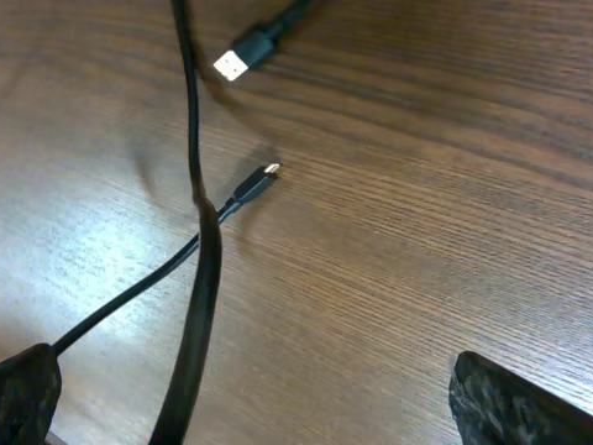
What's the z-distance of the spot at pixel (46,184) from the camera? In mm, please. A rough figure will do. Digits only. 279
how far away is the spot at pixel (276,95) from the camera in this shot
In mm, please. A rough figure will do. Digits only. 201
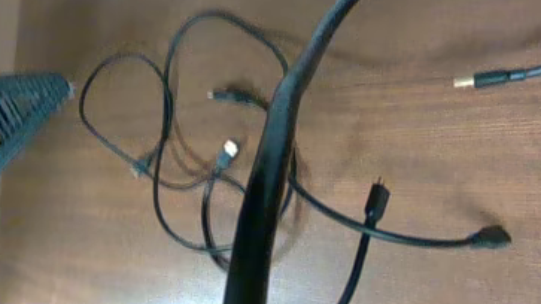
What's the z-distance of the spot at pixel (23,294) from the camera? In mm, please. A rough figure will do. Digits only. 822
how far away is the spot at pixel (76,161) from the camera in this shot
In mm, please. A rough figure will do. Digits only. 751
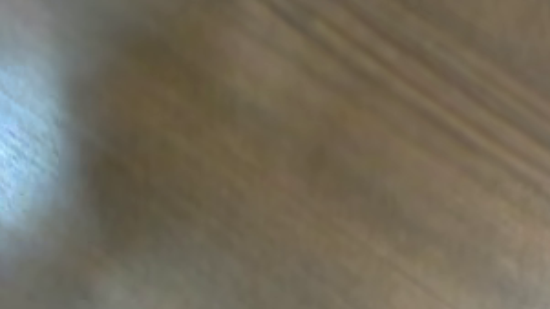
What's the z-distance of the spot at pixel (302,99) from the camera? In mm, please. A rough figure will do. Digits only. 299
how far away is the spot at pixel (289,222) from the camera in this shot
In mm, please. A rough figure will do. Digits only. 302
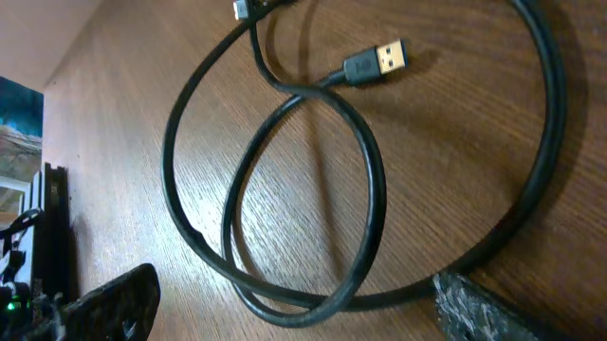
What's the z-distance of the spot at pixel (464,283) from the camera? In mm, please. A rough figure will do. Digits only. 80
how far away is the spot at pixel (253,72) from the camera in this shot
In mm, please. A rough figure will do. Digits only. 222
